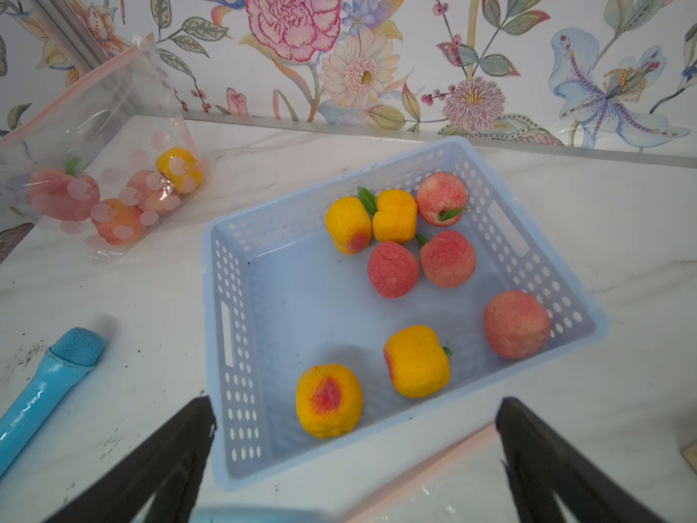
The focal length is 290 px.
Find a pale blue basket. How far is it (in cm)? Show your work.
Pixel: (220, 344)
Edges: (207, 361), (540, 232)
Span in pixels = sqrt((540 - 207)^2 + (361 - 232)^2) = 357 px
True span ≈ 33.8 cm
Depth = focal length * true span / span in pixels = 290 * 33.8 / 357 = 27.5 cm
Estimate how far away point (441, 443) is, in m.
0.282
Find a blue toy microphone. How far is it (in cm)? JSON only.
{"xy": [19, 416], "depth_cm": 31.6}
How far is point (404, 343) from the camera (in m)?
0.277
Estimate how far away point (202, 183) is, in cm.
49.4
